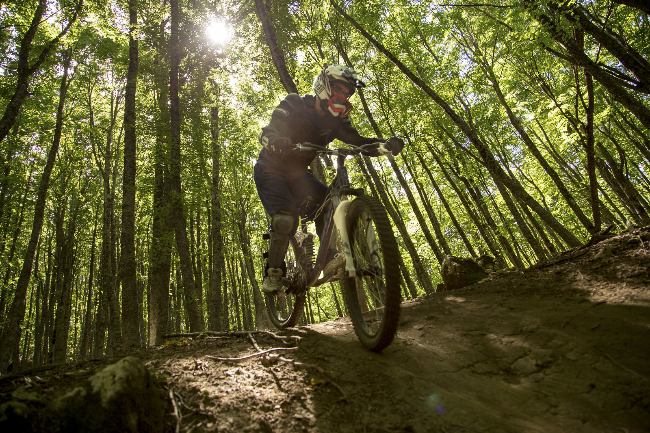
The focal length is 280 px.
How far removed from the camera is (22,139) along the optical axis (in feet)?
42.4

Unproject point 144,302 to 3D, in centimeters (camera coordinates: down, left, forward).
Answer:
(875, 1838, 2823)

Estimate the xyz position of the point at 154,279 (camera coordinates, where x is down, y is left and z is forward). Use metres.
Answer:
(2.23, 6.05, 9.88)

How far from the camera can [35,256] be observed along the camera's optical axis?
1673 centimetres

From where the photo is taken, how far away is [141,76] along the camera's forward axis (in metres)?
11.8

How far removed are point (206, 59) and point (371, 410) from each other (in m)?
13.4

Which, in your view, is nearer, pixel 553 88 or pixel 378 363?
pixel 378 363

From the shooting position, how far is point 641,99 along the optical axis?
13773mm

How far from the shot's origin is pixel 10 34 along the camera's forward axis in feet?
27.4

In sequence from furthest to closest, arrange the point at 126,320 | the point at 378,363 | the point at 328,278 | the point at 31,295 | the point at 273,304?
the point at 31,295 > the point at 126,320 > the point at 273,304 > the point at 328,278 > the point at 378,363

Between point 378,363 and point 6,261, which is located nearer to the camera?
point 378,363

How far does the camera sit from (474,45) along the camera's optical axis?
14.9 meters

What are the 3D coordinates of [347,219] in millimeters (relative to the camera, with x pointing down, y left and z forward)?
(34, -222, 2727)

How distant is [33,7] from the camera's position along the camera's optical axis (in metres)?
8.13

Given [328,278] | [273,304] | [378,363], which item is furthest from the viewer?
[273,304]

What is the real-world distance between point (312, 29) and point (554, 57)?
987cm

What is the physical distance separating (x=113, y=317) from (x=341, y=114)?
1012 cm

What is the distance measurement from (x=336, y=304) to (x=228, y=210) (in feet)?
45.6

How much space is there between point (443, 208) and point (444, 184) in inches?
170

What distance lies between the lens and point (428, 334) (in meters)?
2.84

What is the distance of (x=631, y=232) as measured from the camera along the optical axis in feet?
10.7

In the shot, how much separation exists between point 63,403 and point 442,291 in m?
5.10

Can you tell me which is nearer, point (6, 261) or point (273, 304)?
point (273, 304)
